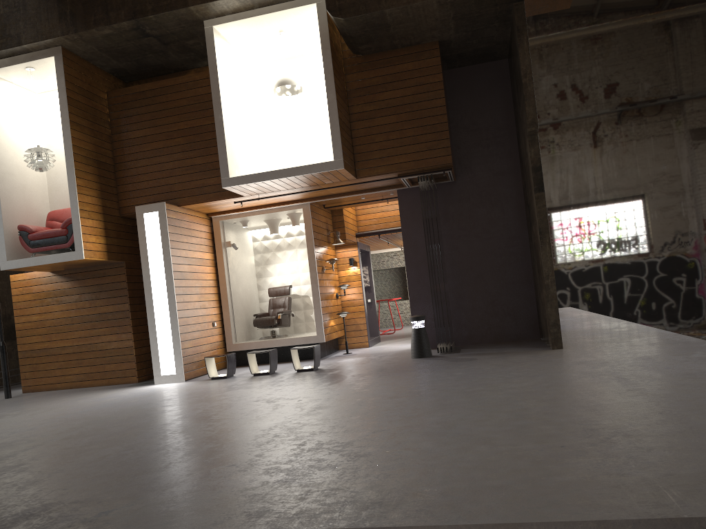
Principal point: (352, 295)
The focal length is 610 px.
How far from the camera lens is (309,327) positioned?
1343cm

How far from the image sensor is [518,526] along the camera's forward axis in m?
2.67

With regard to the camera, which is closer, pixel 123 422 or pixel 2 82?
pixel 123 422

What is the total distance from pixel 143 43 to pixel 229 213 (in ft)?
10.7

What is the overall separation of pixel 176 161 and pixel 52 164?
2077 mm

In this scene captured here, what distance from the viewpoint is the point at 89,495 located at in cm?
389

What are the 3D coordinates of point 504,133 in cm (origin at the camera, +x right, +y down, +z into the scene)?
(273, -292, 1103)

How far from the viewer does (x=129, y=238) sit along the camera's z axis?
447 inches

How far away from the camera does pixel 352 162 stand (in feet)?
33.0

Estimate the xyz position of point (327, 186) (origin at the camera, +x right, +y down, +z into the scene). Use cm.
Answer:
(-45, -188, 1054)

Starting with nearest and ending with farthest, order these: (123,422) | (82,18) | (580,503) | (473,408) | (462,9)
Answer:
(580,503)
(473,408)
(123,422)
(462,9)
(82,18)

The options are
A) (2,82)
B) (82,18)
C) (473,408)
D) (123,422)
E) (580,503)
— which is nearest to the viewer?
(580,503)

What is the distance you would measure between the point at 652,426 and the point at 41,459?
482 centimetres

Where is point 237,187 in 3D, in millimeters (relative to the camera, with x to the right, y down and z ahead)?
(-1845, -1727, 9756)

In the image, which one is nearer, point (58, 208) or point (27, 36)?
point (27, 36)

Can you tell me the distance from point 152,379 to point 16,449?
5657 millimetres

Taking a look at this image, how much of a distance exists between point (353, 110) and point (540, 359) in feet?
16.8

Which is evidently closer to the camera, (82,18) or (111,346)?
(82,18)

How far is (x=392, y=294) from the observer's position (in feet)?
72.0

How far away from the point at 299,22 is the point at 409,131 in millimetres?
2504

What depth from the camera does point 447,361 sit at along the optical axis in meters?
9.05

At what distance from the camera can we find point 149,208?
34.3ft

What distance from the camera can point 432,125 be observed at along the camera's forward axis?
32.5 feet
